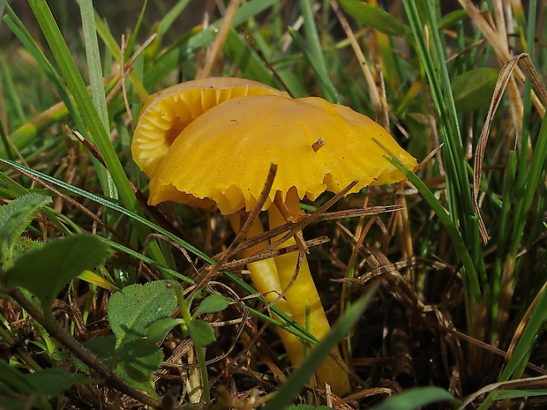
The green grass blade at 450,230 appears at a camera distance of 0.119 m.
At full length, the green grass blade at 450,230 measures close to 0.031 m.
Along its longest axis, the mushroom stem at 305,297 measures 0.033 m.
The camera sees the green leaf at 56,265 at a depth of 0.093 m.
From the image, the width of the mushroom stem at 305,297 is estimated at 0.005 m.
The breadth of the green grass blade at 450,230 is about 0.002 m.
From the lens, the mushroom stem at 305,297 is about 0.125 m away.
